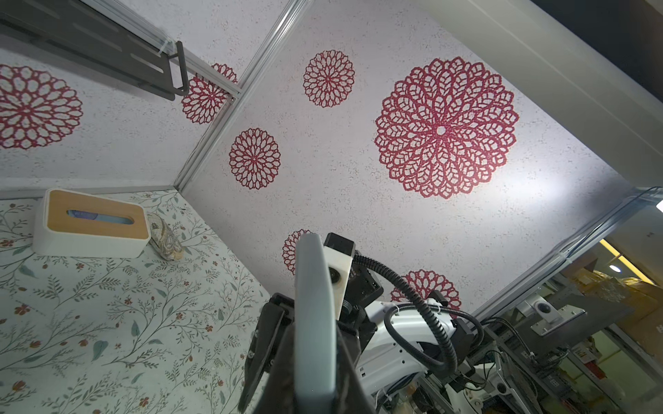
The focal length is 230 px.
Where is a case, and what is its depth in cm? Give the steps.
Pixel: (315, 315)
Edges: (294, 323), (336, 323)
Size in the image = 336 - 294 = 42 px
True size ≈ 1.2 cm
Depth = focal length * true size / size in the image = 230 * 1.2 / 42 = 6.6 cm
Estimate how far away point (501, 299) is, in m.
0.68
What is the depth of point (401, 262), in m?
0.77
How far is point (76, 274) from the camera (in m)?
0.46
